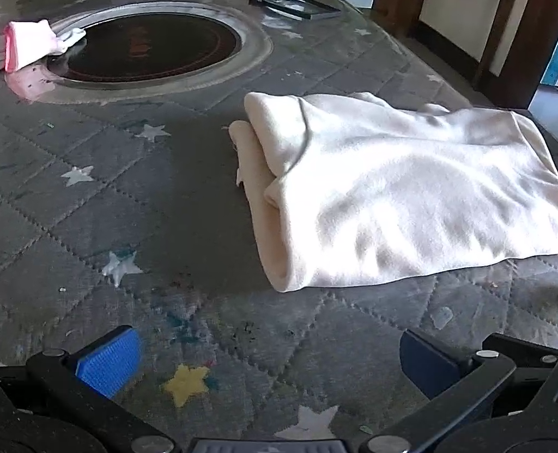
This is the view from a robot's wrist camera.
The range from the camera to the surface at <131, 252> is 0.220 meters.
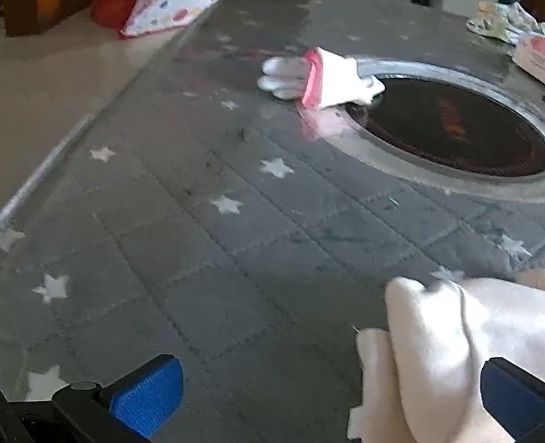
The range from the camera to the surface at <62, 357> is 0.213 meters.
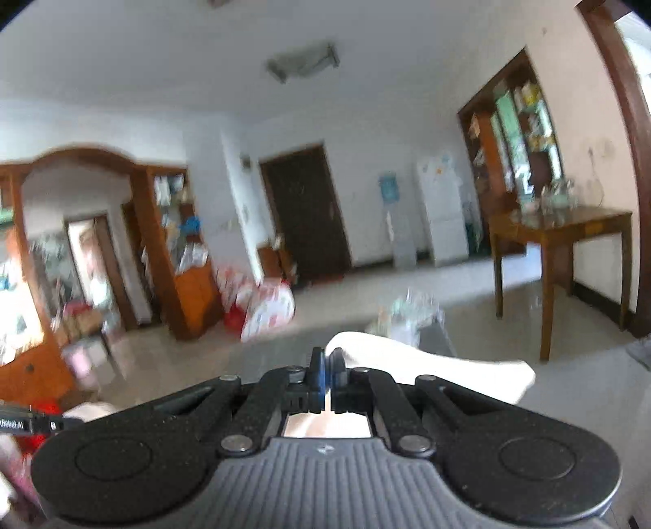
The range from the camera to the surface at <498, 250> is 1.968 meters.
